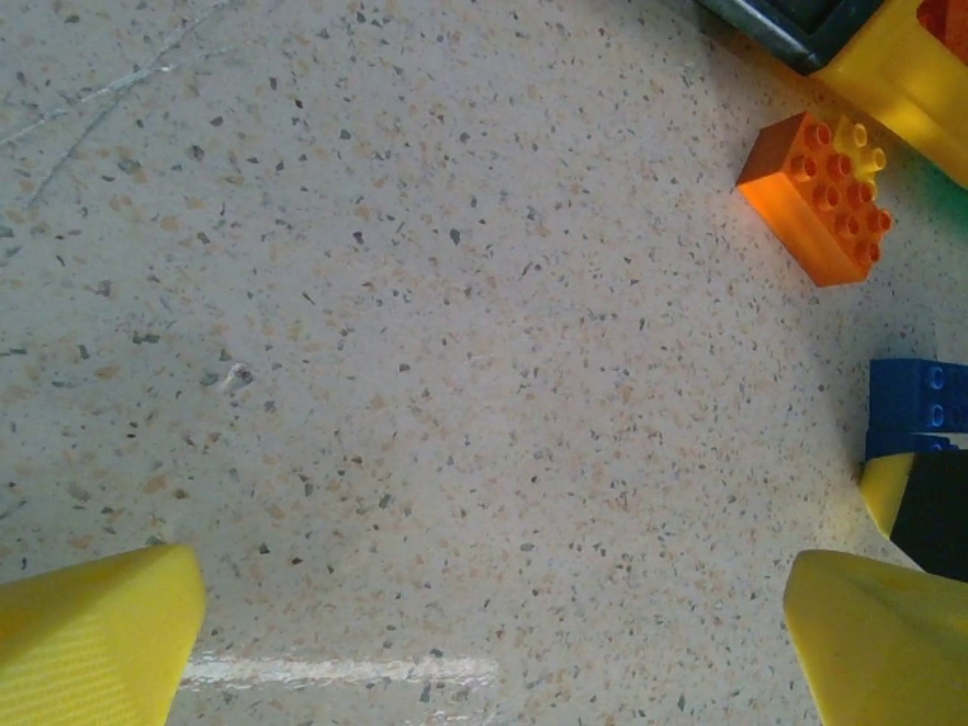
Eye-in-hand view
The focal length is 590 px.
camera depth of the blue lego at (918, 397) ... 24.8 centimeters
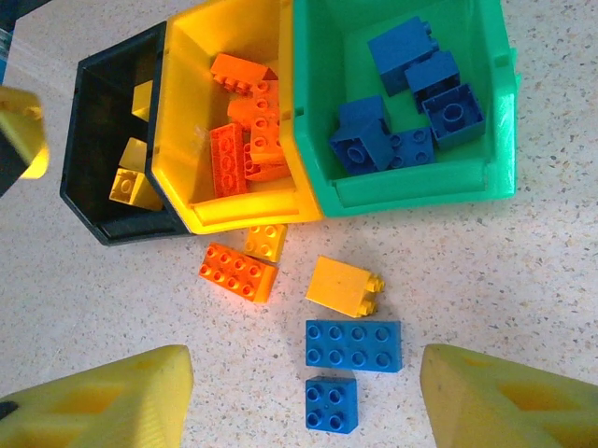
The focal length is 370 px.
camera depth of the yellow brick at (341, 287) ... 24.4 centimeters
